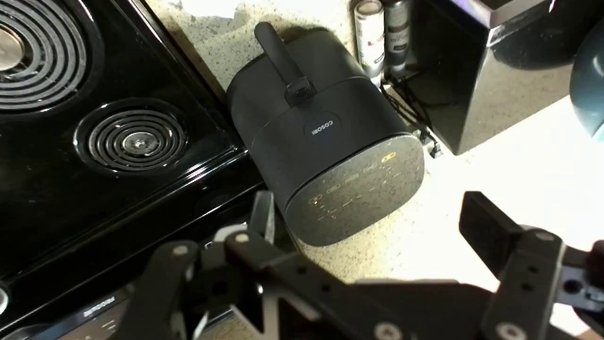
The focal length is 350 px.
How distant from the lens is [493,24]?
0.416 meters

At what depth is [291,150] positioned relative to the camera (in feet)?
1.647

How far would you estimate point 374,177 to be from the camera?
530 mm

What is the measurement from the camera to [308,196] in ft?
1.612

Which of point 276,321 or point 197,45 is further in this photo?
point 197,45

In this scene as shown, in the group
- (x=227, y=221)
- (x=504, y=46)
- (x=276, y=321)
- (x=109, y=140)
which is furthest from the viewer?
(x=227, y=221)

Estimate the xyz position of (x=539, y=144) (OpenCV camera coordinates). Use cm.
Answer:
(48.4, -5.3, 71.1)

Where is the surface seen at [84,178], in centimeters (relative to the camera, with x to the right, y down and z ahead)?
(-36.2, 1.4, 57.2)

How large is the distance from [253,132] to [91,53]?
0.794 ft

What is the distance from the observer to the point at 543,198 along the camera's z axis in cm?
67.5

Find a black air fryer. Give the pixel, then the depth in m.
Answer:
(326,117), 0.503 m

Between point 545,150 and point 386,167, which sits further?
point 545,150

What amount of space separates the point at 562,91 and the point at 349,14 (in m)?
0.402

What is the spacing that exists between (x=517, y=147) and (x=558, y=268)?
0.727 m

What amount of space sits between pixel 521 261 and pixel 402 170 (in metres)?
0.465

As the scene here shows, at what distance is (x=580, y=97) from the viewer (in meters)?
0.525

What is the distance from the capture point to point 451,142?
0.651 m

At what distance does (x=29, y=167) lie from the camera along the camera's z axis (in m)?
0.520
